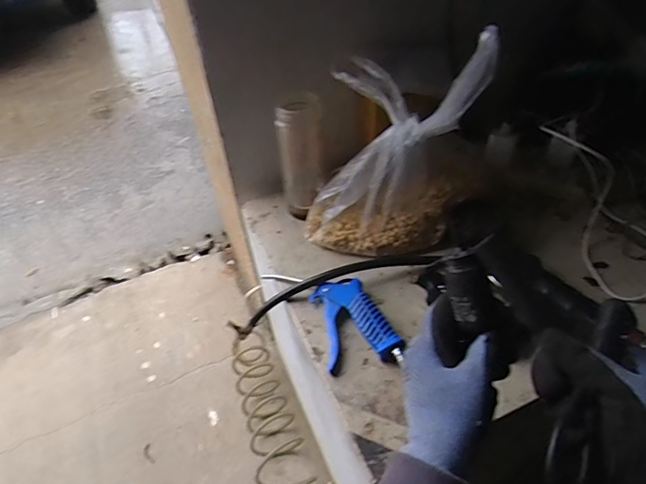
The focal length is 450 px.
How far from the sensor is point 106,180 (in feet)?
5.082

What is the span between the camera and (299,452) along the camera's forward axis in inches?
33.35

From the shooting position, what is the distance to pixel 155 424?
90.3 cm

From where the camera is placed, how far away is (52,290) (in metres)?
1.211

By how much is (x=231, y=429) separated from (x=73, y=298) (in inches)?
22.99

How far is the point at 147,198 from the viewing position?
4.813ft

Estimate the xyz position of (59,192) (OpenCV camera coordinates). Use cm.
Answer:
(-89.9, -17.0, 152.4)

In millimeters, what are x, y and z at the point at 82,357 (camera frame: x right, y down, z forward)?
(-544, 262, 1013)

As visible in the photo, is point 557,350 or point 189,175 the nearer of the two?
point 557,350

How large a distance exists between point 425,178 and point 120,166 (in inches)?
53.33

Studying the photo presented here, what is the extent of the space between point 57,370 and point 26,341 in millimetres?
126

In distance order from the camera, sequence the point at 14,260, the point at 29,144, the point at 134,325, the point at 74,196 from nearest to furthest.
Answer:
1. the point at 134,325
2. the point at 14,260
3. the point at 74,196
4. the point at 29,144

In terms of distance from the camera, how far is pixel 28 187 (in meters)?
1.548

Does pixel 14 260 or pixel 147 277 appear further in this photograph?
pixel 14 260

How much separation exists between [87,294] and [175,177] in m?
0.523

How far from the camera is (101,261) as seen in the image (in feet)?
4.233

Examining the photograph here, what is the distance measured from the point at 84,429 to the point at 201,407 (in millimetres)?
238

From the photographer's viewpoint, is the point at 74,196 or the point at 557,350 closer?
the point at 557,350

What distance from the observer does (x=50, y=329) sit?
1069 mm

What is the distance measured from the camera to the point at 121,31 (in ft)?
8.194

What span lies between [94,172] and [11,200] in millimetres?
274

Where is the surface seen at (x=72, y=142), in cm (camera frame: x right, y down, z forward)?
(-96.6, -38.5, 172.4)

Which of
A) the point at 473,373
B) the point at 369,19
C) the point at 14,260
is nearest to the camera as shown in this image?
the point at 473,373
